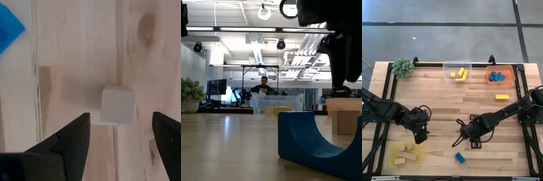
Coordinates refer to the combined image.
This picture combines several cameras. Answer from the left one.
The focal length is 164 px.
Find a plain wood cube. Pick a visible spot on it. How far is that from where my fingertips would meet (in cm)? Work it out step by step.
Where the fingertips would meet: pixel (123, 119), depth: about 10.9 cm
Plain wood cube: pixel (117, 104), depth: about 14.7 cm
Forward = object depth - fingertip depth = 14.7 - 10.9 = 3.8 cm
Right of the fingertips: about -0.2 cm
Down from the fingertips: about -0.6 cm
Straight-line distance = sqrt(forward^2 + right^2 + down^2) = sqrt(3.8^2 + (-0.2)^2 + (-0.6)^2) = 3.9 cm
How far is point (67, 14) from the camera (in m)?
0.16
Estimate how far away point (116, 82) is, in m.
0.17
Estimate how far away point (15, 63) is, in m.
0.17
